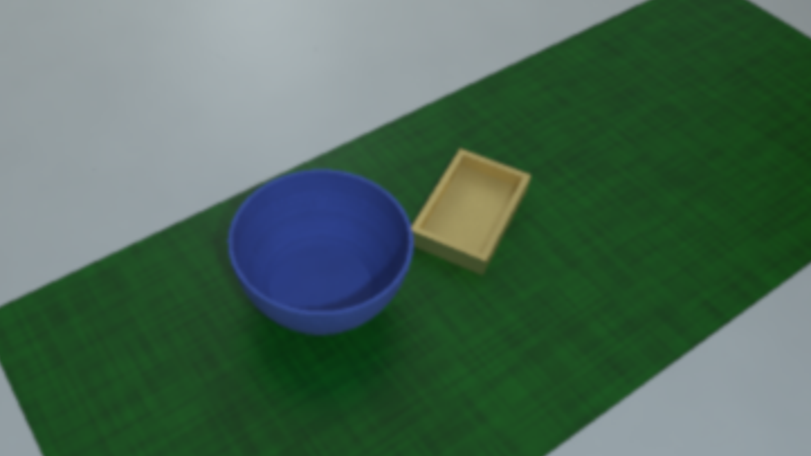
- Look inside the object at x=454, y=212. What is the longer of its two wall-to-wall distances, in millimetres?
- ~70mm
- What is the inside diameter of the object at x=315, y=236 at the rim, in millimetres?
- ~95mm
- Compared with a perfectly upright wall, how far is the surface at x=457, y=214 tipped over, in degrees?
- ~90°
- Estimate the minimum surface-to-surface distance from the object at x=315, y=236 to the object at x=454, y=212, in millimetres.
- ~23mm
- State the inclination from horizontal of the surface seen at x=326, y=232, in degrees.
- ~56°
